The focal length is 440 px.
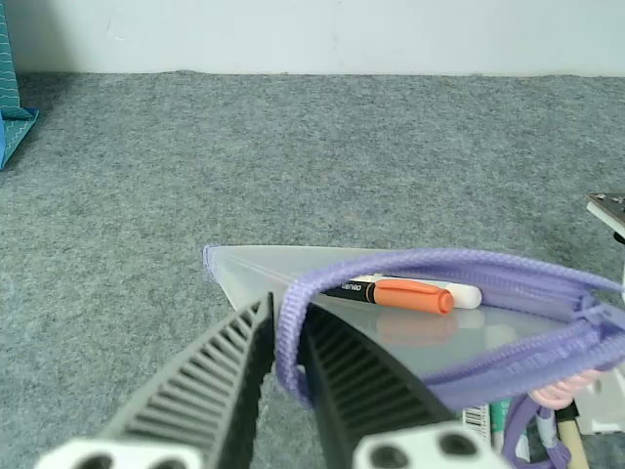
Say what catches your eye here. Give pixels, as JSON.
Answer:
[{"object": "orange-capped pen", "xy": [402, 294]}]

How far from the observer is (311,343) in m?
0.113

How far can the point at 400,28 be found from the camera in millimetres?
455

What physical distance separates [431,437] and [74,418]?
25.4 cm

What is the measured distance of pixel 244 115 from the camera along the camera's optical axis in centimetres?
43.8

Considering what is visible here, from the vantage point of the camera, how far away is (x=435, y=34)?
1.518ft

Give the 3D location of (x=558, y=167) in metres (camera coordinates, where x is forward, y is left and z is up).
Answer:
(0.411, -0.230, 0.062)

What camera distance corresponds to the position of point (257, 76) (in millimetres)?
478

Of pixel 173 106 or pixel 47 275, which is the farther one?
pixel 173 106

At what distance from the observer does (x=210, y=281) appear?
321mm

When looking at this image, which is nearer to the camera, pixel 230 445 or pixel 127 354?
pixel 230 445

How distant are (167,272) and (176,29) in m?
0.262

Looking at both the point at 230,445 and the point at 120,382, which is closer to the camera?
the point at 230,445

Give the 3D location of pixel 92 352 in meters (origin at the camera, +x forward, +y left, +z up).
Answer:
(0.286, 0.141, -0.076)

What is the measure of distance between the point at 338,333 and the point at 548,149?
1.297 ft

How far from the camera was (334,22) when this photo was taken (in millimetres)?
447

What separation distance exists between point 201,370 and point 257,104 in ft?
1.281

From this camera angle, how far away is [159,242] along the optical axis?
340 mm
